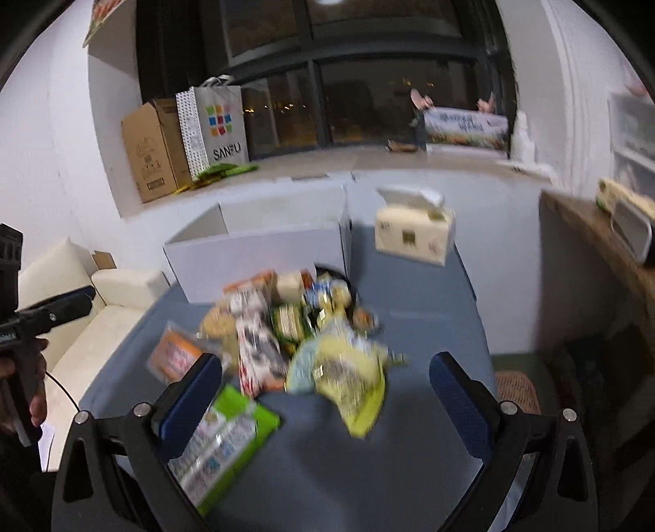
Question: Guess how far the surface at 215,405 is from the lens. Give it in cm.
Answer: 23.1 centimetres.

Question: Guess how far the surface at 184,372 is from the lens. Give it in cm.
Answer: 26.0 centimetres.

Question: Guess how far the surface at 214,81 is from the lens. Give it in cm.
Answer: 69.4 centimetres.

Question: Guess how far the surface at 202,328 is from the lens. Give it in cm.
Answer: 33.4 centimetres.

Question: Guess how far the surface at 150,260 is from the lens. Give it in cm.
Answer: 84.2 centimetres.

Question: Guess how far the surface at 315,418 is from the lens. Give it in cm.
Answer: 22.5 centimetres.

